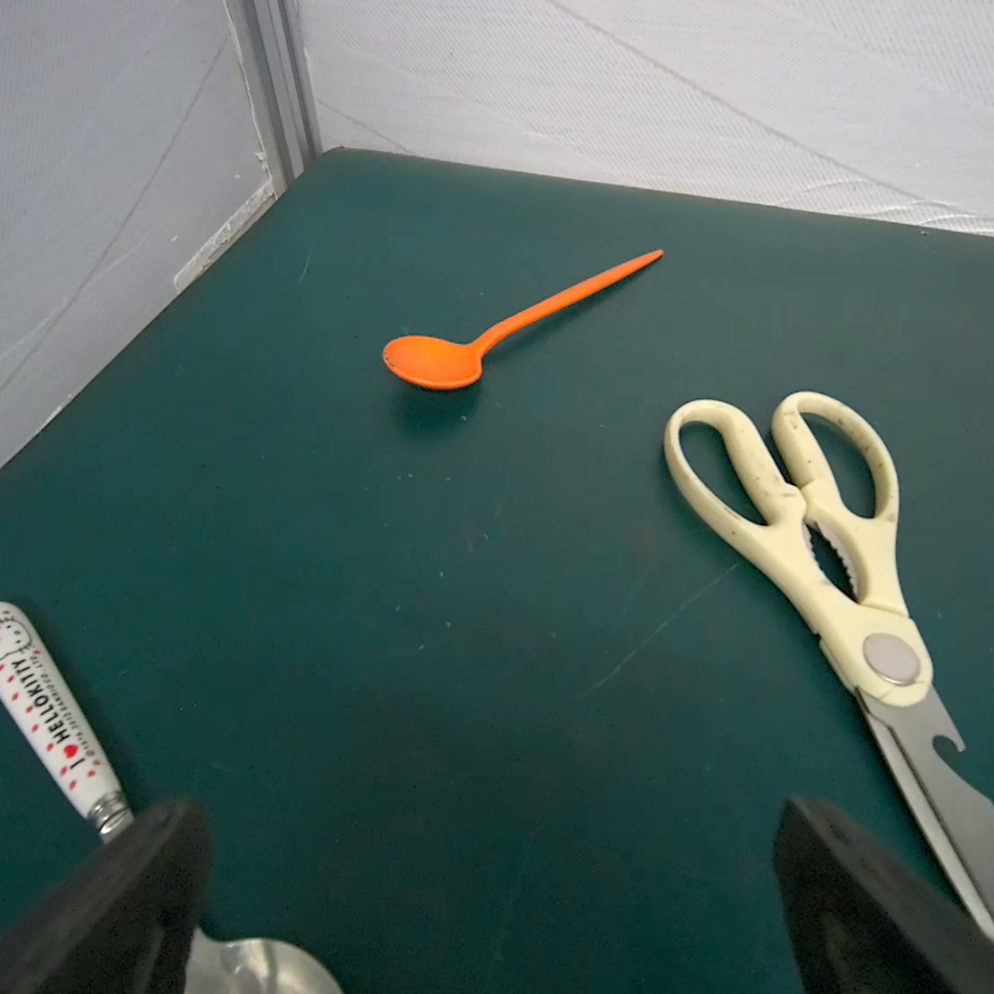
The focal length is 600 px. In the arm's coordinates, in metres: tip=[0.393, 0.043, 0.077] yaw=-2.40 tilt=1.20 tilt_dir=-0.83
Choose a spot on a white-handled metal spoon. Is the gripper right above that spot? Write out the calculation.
White-handled metal spoon: at (261, 974)
Going straight down, the gripper lands at: (497, 918)
Offset right in the image ≈ -0.049 m
Offset up in the image ≈ -0.012 m
Image right, in the arm's axes = (cos(yaw), sin(yaw)) = (cos(-2.40), sin(-2.40)) = (-0.737, -0.675)
Image up, in the arm's axes = (-sin(yaw), cos(yaw)) = (0.675, -0.737)
Move = offset right * image right + offset up * image up = -0.049 * (-0.737, -0.675) + (-0.012) * (0.675, -0.737) = (0.028, 0.042) m
New position = tip + move = (0.393, 0.043) + (0.028, 0.042) = (0.421, 0.085) m
Distance to move = sqrt(0.028^2 + 0.042^2) = 0.050 m
Lined up (within 0.02 m)? 0.050 >= 0.02, so no
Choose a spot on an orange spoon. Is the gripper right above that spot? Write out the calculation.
Orange spoon: at (433, 362)
Going straight down, the gripper lands at: (497, 918)
Offset right in the image ≈ -0.026 m
Offset up in the image ≈ 0.186 m
Image right, in the arm's axes = (cos(yaw), sin(yaw)) = (cos(-2.40), sin(-2.40)) = (-0.737, -0.675)
Image up, in the arm's axes = (-sin(yaw), cos(yaw)) = (0.675, -0.737)
Move = offset right * image right + offset up * image up = -0.026 * (-0.737, -0.675) + 0.186 * (0.675, -0.737) = (0.145, -0.120) m
New position = tip + move = (0.393, 0.043) + (0.145, -0.120) = (0.538, -0.077) m
Distance to move = sqrt(0.145^2 + (-0.120)^2) = 0.188 m
Lined up (within 0.02 m)? 0.188 >= 0.02, so no
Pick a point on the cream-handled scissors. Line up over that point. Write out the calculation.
Cream-handled scissors: at (867, 633)
Going straight down, the gripper lands at: (497, 918)
Offset right in the image ≈ 0.112 m
Offset up in the image ≈ 0.064 m
Image right, in the arm's axes = (cos(yaw), sin(yaw)) = (cos(-2.40), sin(-2.40)) = (-0.737, -0.675)
Image up, in the arm's axes = (-sin(yaw), cos(yaw)) = (0.675, -0.737)
Move = offset right * image right + offset up * image up = 0.112 * (-0.737, -0.675) + 0.064 * (0.675, -0.737) = (-0.039, -0.123) m
New position = tip + move = (0.393, 0.043) + (-0.039, -0.123) = (0.354, -0.080) m
Distance to move = sqrt((-0.039)^2 + (-0.123)^2) = 0.129 m
Lined up to begin with (within 0.02 m)? 0.129 >= 0.02, so no
